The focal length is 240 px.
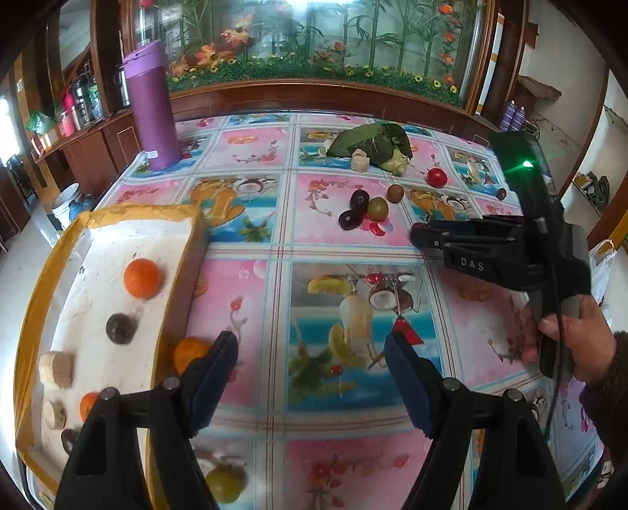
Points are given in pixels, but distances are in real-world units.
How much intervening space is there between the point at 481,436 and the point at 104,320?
13.81 inches

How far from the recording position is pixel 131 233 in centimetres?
21.7

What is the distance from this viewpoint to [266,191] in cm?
28.0

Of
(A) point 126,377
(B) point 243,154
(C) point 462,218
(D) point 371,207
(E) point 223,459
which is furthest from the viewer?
(B) point 243,154

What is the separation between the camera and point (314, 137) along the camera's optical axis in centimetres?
37.1

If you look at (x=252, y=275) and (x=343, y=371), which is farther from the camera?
(x=252, y=275)

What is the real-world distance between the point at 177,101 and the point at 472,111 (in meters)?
1.57

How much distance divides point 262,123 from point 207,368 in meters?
0.44

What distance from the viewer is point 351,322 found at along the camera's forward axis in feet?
0.61

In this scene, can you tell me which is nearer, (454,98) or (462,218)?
(462,218)

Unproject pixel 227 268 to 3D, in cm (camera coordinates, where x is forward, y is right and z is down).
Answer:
(21.0, -7.5, -0.2)

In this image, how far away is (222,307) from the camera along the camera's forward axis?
18.8cm

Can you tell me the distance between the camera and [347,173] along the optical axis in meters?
0.31

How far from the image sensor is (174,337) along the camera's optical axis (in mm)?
146

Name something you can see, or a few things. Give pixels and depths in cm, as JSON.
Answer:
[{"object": "dark wooden cabinet", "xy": [314, 93], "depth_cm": 91.0}]

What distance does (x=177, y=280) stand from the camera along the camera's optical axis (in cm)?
15.4

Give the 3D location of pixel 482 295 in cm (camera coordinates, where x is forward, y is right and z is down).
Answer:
(20.6, 18.2, 2.7)

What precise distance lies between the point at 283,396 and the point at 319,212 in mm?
189
